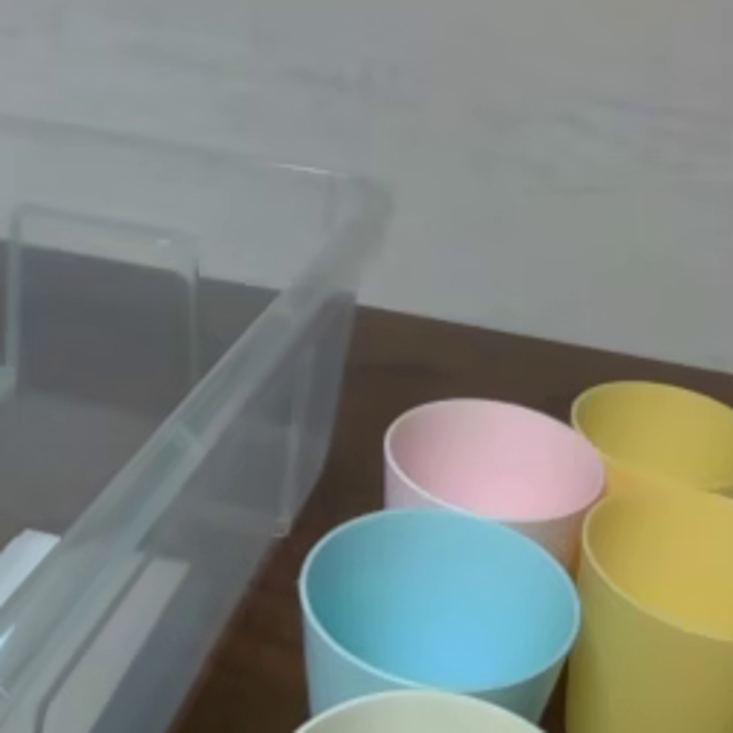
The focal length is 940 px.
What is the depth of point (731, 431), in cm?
37.3
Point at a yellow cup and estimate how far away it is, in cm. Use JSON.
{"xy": [702, 578], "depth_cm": 32.2}
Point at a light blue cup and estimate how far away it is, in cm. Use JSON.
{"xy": [440, 595], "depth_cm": 29.6}
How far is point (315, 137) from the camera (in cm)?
57.7
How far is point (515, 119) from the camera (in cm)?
55.1
